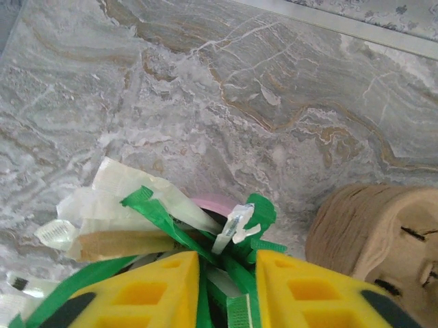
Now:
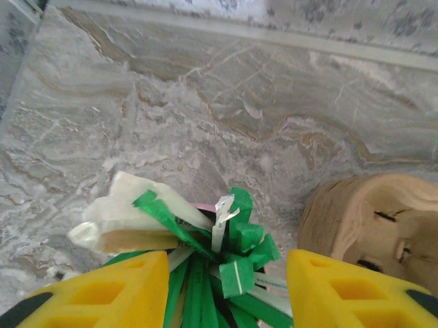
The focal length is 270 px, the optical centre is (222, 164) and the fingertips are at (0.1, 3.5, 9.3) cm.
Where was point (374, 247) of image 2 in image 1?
[395, 267]
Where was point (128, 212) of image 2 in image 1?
[116, 209]
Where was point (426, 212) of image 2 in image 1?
out of view
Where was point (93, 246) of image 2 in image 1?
[66, 251]
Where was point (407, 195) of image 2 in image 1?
out of view
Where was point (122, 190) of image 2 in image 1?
[110, 183]
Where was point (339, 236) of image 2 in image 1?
[365, 255]
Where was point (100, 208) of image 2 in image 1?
[80, 202]
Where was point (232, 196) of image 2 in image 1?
[251, 207]
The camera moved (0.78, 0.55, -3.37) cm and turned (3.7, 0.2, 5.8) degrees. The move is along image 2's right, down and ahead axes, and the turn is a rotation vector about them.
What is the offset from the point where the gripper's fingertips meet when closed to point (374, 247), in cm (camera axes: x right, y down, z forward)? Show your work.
In image 1: (395, 267)
Lens distortion: small
Without the rotation = (395, 267) rotated by (-3.7, -0.2, -5.8) degrees = (409, 269)
Disparity in x = 409 - 374 = 35 px
Pixels from centre = 409 - 222 = 187 px
Depth = (focal length * move right - pixels from centre * move ahead) / disparity = (270 * 0.78 - 187 * (-3.37)) / 35 = (210.6 - (-630.19)) / 35 = 840.79 / 35 = 24.0 cm
Right of the camera: about 13.7 cm
Down from the camera: about 7.5 cm
Offset = (right, down, depth) - fingertips = (13.7, 7.5, 24.0) - (0.1, 3.5, 9.3) = (13.6, 4.0, 14.7) cm
Would closing now pinch that exact spot? no
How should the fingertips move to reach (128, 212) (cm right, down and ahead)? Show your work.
In image 1: (116, 209)
Lens distortion: small
Without the rotation = (116, 209) rotated by (-3.7, -0.2, -5.8) degrees = (119, 238)
Disparity in y = 238 - 212 = 26 px
Pixels from centre = 238 - 164 = 74 px
Depth = (focal length * move down - pixels from centre * move ahead) / disparity = (270 * 0.55 - 74 * (-3.37)) / 26 = (148.5 - (-249.38)) / 26 = 397.88 / 26 = 15.3 cm
Right of the camera = (x - centre x) * depth / focal length = (128 - 222) * 15.3 / 270 = -5.3 cm
Down from the camera = (y - centre y) * depth / focal length = (212 - 164) * 15.3 / 270 = 2.7 cm
Offset = (right, down, depth) - fingertips = (-5.3, 2.7, 15.3) - (0.1, 3.5, 9.3) = (-5.4, -0.8, 6.0) cm
Would closing now pinch that exact spot? no
